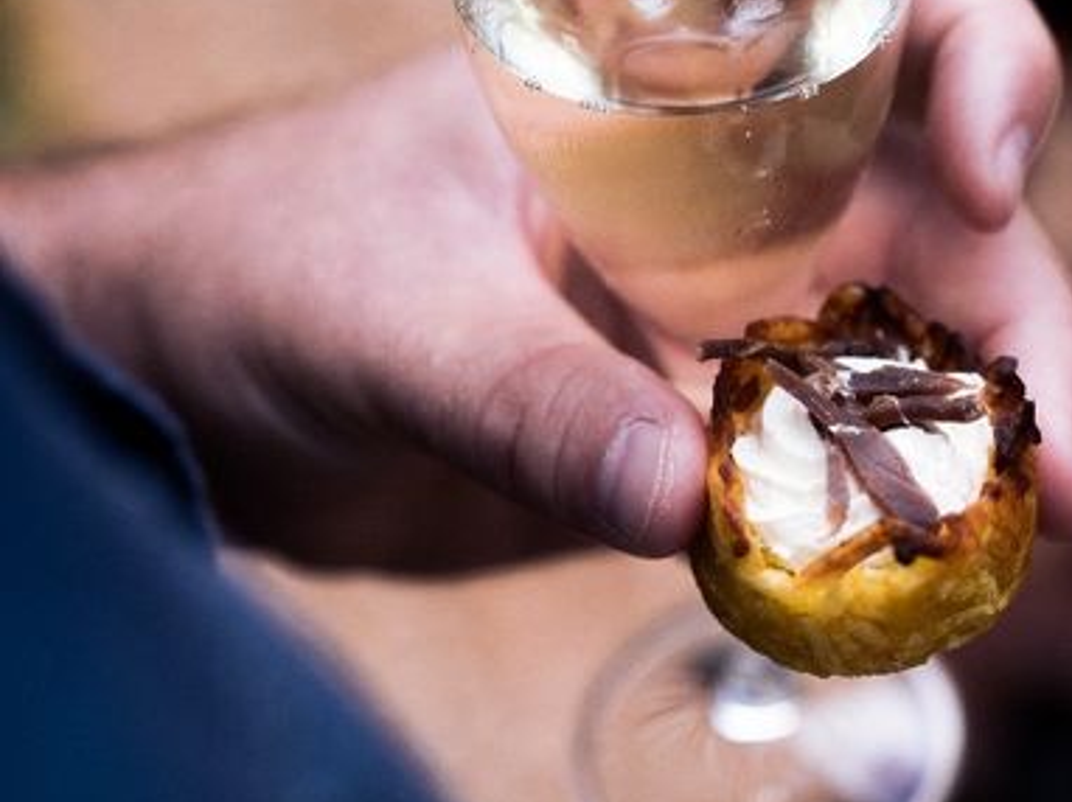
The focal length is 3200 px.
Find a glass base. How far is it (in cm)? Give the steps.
Pixel: (759, 769)
Edge pixels: (573, 755), (952, 783)
Size in the image = √((952 - 573)² + (783 - 755)²) = 380 px
True size ≈ 6.9 cm
Distance = focal length × true size / size in the image = 3200 × 6.9 / 380 = 58.1 cm
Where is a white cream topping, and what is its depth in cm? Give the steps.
Pixel: (804, 469)
Edge pixels: (745, 489), (992, 444)
Size in the image = √((992 - 745)² + (489 - 444)²) = 251 px
True size ≈ 3.2 cm
Distance = focal length × true size / size in the image = 3200 × 3.2 / 251 = 40.8 cm
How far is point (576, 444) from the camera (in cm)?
41.4
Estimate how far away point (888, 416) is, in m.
0.409
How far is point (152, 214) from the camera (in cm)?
51.2
